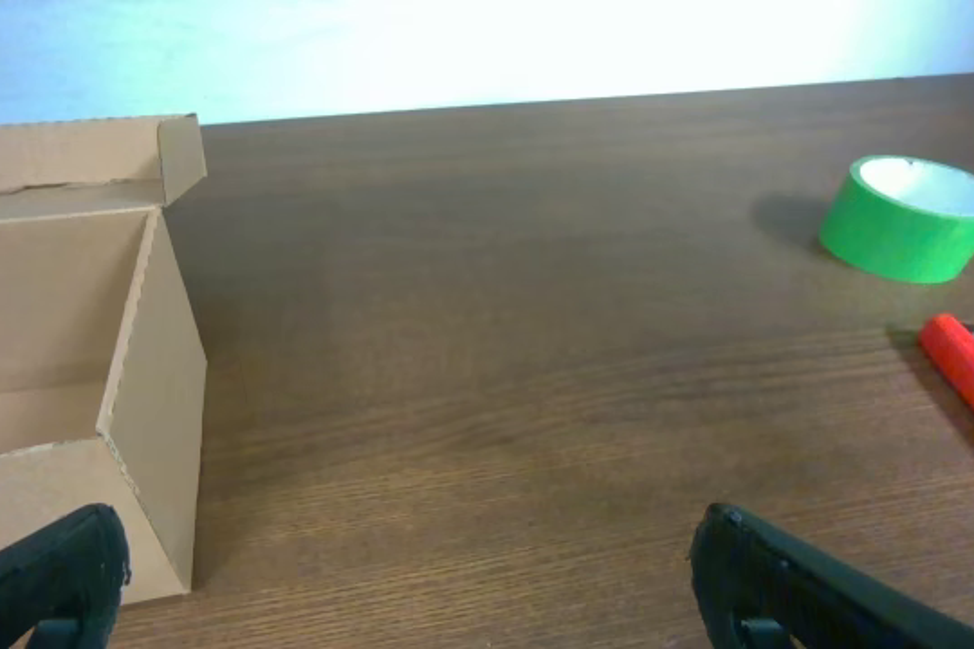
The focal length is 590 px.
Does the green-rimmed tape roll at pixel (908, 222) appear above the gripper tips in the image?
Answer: Yes
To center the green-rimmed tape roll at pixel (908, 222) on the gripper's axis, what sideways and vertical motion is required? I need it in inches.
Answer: Right 12.5in and down 1.3in
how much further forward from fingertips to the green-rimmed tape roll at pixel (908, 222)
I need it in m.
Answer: 0.294m
